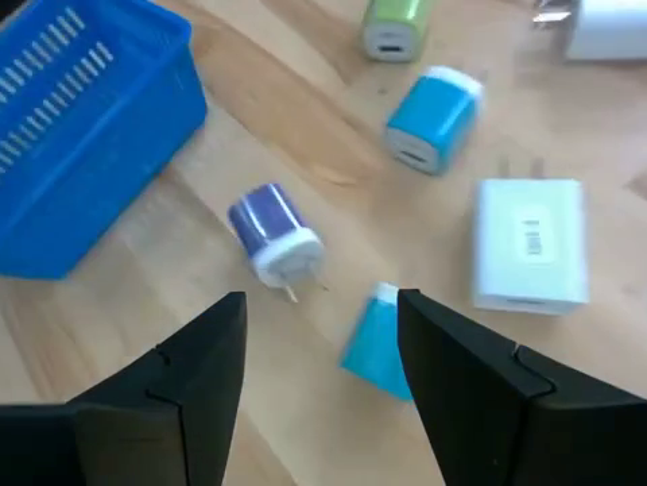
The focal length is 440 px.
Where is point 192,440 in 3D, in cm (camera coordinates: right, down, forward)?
(-1.9, 2.9, 6.3)

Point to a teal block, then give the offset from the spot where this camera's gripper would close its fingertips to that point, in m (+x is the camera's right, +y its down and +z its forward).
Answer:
(433,115), offset (0.043, -0.071, 0.075)

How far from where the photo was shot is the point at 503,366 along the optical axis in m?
0.07

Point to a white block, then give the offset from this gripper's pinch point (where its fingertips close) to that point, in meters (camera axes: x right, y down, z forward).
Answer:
[530,243], offset (0.072, -0.018, 0.053)

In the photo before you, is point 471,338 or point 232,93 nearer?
point 471,338

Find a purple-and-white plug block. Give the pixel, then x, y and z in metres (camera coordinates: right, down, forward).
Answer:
[274,236], at (-0.020, -0.003, 0.178)

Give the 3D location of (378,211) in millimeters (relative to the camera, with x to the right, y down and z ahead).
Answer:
(25, -15, 205)

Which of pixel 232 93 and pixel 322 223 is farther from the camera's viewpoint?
pixel 232 93

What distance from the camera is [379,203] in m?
0.21

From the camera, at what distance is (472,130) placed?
210mm

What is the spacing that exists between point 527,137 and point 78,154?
0.652ft

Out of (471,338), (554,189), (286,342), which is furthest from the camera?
(286,342)

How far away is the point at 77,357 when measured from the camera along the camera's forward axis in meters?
0.21

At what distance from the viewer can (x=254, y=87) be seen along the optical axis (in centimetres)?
24.9

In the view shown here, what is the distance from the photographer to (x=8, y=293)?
23.1 cm

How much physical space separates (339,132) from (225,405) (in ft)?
0.56

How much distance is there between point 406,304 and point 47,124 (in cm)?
26.6

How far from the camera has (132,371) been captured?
0.213 ft

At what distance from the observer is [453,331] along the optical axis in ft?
0.27
